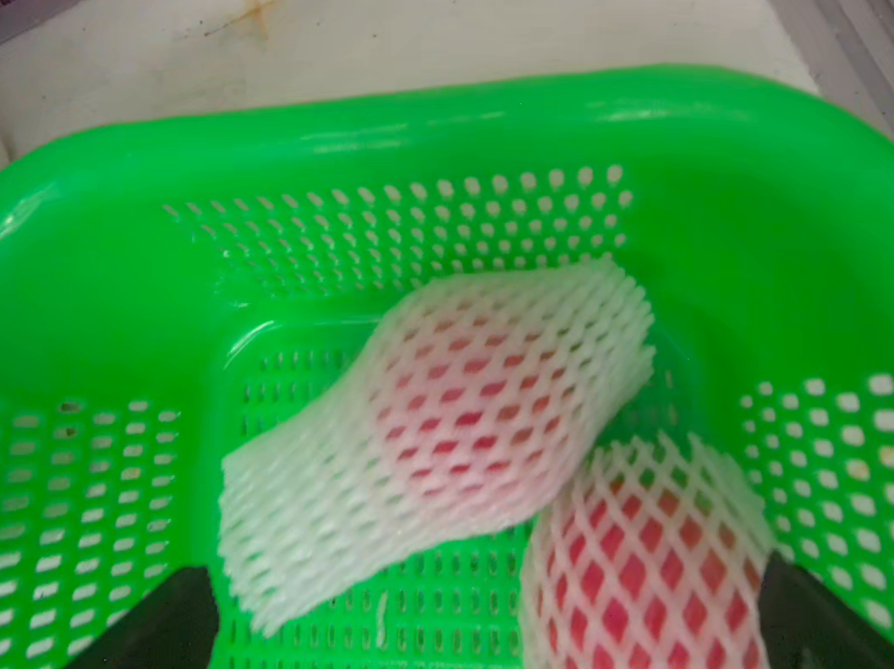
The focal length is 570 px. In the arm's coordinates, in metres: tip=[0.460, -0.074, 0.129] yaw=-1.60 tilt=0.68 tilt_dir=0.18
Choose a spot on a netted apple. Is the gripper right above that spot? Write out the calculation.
Netted apple: at (464, 412)
Spot straight below the gripper: (529, 515)
Offset right in the picture ~ -0.015 m
Offset up in the picture ~ 0.026 m
Picture right, in the arm's axes = (cos(yaw), sin(yaw)) = (cos(-1.60), sin(-1.60)) = (-0.029, -1.000)
Picture up, in the arm's axes = (-sin(yaw), cos(yaw)) = (1.000, -0.029)
Move = offset right * picture right + offset up * picture up = -0.015 * (-0.029, -1.000) + 0.026 * (1.000, -0.029) = (0.026, 0.014) m
Goal = tip + move = (0.460, -0.074) + (0.026, 0.014) = (0.486, -0.060) m
Distance to move = sqrt(0.026**2 + 0.014**2) = 0.030 m
Lined up (within 0.02 m)? 0.030 >= 0.02, so no
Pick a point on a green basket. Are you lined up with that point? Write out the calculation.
Green basket: at (791, 150)
Spot straight below the gripper: (529, 515)
Offset right in the picture ~ 0.063 m
Offset up in the picture ~ 0.080 m
Picture right, in the arm's axes = (cos(yaw), sin(yaw)) = (cos(-1.60), sin(-1.60)) = (-0.029, -1.000)
Picture up, in the arm's axes = (-sin(yaw), cos(yaw)) = (1.000, -0.029)
Move = offset right * picture right + offset up * picture up = 0.063 * (-0.029, -1.000) + 0.080 * (1.000, -0.029) = (0.078, -0.065) m
Goal = tip + move = (0.460, -0.074) + (0.078, -0.065) = (0.538, -0.139) m
Distance to move = sqrt(0.078**2 + (-0.065)**2) = 0.102 m
Lined up (within 0.02 m)? 0.102 >= 0.02, so no
